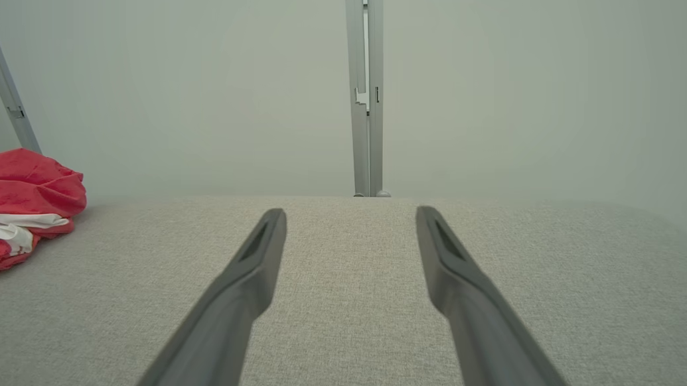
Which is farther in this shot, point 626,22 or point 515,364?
point 626,22

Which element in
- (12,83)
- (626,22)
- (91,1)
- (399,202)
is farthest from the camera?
(12,83)

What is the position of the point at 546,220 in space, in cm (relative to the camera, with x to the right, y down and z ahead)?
(26.1, 3.5, 42.3)

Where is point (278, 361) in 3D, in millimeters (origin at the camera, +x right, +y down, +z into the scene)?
(-49, 127, 245)

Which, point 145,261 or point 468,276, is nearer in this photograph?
point 468,276

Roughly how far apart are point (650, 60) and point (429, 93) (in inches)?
16.47

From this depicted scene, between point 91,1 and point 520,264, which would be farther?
point 91,1

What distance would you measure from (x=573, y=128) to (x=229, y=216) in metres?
0.688

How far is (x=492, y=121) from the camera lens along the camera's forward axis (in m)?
0.686

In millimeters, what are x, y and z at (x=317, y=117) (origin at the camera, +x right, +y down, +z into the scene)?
(-58, -170, 732)

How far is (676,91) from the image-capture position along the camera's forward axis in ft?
2.033

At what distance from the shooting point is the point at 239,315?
0.075 metres

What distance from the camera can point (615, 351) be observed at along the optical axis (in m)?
0.244

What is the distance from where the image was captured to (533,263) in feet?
1.110

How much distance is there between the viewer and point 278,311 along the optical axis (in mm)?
286

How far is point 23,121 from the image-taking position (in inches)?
32.69

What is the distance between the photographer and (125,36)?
0.725m

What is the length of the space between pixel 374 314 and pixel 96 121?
891 millimetres

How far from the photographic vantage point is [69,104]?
80.4 cm

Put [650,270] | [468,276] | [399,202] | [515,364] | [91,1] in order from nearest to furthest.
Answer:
[515,364], [468,276], [650,270], [399,202], [91,1]

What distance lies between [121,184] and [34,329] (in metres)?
0.688

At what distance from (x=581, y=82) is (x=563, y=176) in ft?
0.633

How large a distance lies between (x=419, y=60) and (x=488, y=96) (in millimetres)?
159
